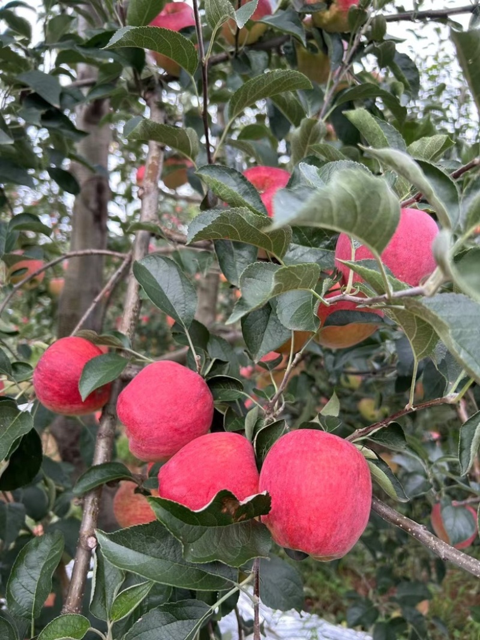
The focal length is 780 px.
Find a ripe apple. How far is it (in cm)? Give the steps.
Position in the image: (316, 493)
Edge pixels: (302, 429), (330, 559)
Span in the image = sqrt((330 - 302)^2 + (559 - 429)^2) = 133 px
Actual span: about 8.2 cm
Depth = focal length * actual span / span in the image = 780 * 8.2 / 133 = 48.1 cm
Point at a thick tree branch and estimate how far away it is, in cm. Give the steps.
Position in the image: (116, 387)
Edge pixels: (74, 610), (155, 92)
Span in the image = sqrt((155 - 74)^2 + (610 - 92)^2) = 524 px
Actual span: about 43.3 cm
Depth = focal length * actual span / span in the image = 780 * 43.3 / 524 = 64.5 cm
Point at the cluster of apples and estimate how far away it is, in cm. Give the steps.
Position in the image: (218, 459)
Edge pixels: (36, 367), (366, 523)
Span in the image = sqrt((366 - 36)^2 + (523 - 367)^2) = 365 px
Actual span: about 23.8 cm
Depth = focal length * actual span / span in the image = 780 * 23.8 / 365 = 50.9 cm
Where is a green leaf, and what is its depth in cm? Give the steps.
Position in the image: (161, 559)
Edge pixels: (96, 534), (230, 584)
Span in the image = sqrt((230 - 96)^2 + (584 - 534)^2) = 143 px
Actual span: about 8.6 cm
Depth = focal length * actual span / span in the image = 780 * 8.6 / 143 = 46.9 cm
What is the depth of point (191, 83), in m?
0.779
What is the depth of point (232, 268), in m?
0.564
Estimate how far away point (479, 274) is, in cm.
37.2
